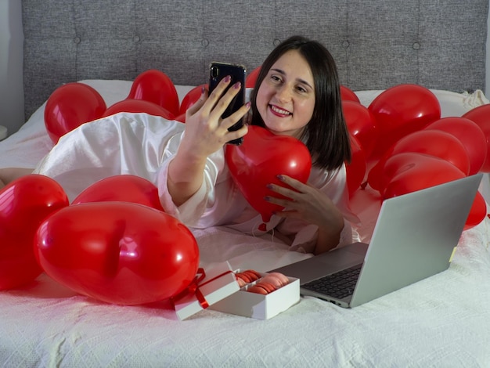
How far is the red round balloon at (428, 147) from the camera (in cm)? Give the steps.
Edges: (368, 174), (468, 156)
Real size ~ 27.4 cm
Size in the image = sqrt((468 - 368)**2 + (174 - 156)**2) = 102 px
Focal length ~ 630 px
Distance from the camera = focal length * real size / size in the image = 630 * 27.4 / 102 = 169.2 cm
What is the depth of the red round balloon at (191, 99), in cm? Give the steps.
Edges: (207, 84), (179, 113)
Real size ~ 13.9 cm
Size in the image = sqrt((207 - 179)**2 + (113 - 84)**2) = 40 px
Distance from the camera = focal length * real size / size in the image = 630 * 13.9 / 40 = 218.9 cm
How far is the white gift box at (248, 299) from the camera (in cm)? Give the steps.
Edges: (208, 308), (299, 286)
Real size ~ 15.9 cm
Size in the image = sqrt((299 - 208)**2 + (308 - 286)**2) = 94 px
Distance from the camera = focal length * real size / size in the image = 630 * 15.9 / 94 = 106.6 cm
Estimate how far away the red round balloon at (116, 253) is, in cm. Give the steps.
Edges: (35, 252), (199, 252)
Real size ~ 27.0 cm
Size in the image = 199 - 35 = 164 px
Distance from the camera = focal length * real size / size in the image = 630 * 27.0 / 164 = 103.7 cm
